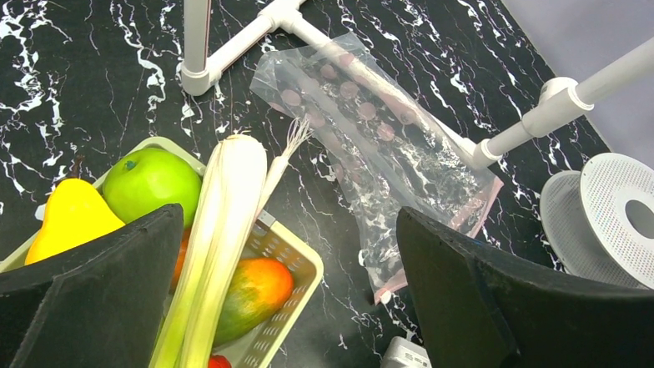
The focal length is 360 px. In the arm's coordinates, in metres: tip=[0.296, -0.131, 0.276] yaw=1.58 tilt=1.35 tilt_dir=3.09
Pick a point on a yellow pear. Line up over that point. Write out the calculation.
Yellow pear: pixel (80, 219)
Spot straight below the gripper: (233, 289)
Error right in the image ≈ -0.119 m
Error up in the image ≈ 0.033 m
Image right, in the arm's axes = (cos(yaw), sin(yaw)) = (cos(1.58), sin(1.58)) = (-0.009, 1.000)
Image up, in the arm's axes = (-sin(yaw), cos(yaw)) = (-1.000, -0.009)
Move = error right * image right + error up * image up = -0.119 * (-0.009, 1.000) + 0.033 * (-1.000, -0.009) = (-0.032, -0.119) m
Target = tip + move = (0.296, -0.131) + (-0.032, -0.119) = (0.264, -0.250) m
Distance to move = sqrt((-0.032)^2 + (-0.119)^2) = 0.123 m
Already lined up (within 0.02 m)? 0.123 >= 0.02, so no
